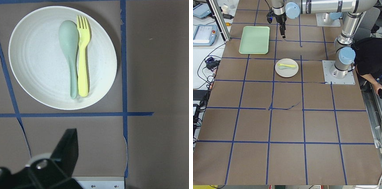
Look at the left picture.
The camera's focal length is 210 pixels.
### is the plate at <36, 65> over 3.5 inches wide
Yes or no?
Yes.

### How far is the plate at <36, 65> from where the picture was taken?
Around 40.4 centimeters.

